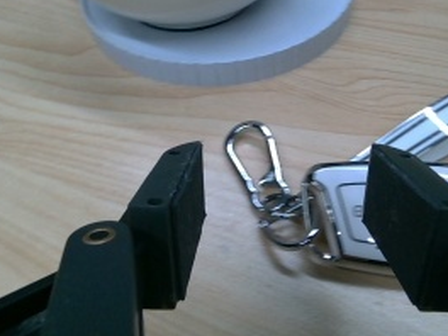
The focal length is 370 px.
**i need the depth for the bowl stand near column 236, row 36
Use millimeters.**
193 mm

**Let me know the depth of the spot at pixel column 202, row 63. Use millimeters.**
183 mm

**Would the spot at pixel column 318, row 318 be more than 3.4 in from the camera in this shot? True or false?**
true

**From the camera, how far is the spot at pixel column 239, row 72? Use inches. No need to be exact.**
7 in

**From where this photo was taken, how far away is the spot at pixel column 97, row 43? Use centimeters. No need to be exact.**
21 cm

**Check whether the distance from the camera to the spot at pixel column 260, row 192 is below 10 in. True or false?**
true

